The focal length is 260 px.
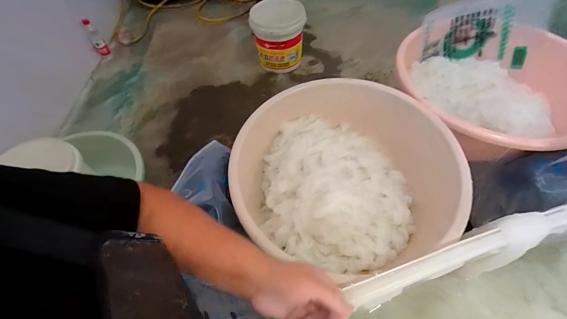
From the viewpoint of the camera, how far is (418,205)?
0.59 metres

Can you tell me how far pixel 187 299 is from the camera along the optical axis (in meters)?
0.28

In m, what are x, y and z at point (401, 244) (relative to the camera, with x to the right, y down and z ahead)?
(0.247, 0.178, 0.549)

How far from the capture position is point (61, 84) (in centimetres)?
109.6

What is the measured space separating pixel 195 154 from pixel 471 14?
862mm

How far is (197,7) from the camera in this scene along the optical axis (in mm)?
1797

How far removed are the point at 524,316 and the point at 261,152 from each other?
63.7cm

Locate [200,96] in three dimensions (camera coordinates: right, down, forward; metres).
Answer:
(-0.414, -0.315, 1.301)

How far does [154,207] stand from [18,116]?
4.078ft

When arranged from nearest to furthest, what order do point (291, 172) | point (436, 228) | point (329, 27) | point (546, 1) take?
point (436, 228), point (291, 172), point (546, 1), point (329, 27)

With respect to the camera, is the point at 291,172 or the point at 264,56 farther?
the point at 264,56

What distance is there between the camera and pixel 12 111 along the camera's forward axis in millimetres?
1094

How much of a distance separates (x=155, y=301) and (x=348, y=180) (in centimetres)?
43.7

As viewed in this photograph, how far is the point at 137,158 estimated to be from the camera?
1.01 meters

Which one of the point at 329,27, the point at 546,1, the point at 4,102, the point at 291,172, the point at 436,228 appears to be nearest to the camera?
the point at 436,228

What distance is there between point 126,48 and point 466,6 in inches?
62.48

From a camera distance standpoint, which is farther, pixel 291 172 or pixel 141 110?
pixel 141 110

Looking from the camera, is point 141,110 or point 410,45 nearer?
point 410,45

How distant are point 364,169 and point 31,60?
134.2cm

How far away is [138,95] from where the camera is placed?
126.7 centimetres

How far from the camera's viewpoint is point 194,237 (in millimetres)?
327

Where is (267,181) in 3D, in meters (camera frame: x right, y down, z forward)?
(-0.041, 0.056, 0.665)

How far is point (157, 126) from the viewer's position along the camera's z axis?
3.810ft
